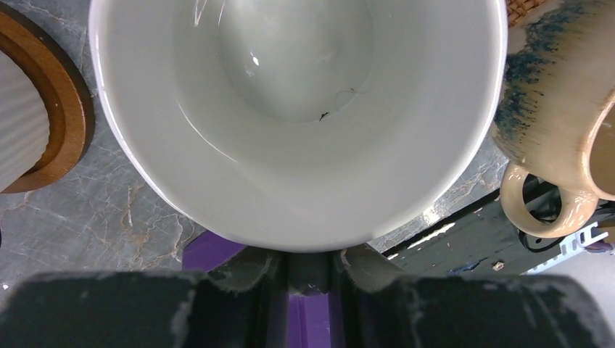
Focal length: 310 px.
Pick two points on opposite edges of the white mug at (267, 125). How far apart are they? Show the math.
Real size ≈ 10.3 cm
Edges: (111, 125), (488, 125)
Size in the image = 488 − 111 = 377 px
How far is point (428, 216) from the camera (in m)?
0.265
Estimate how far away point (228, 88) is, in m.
0.148
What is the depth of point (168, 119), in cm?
10.3
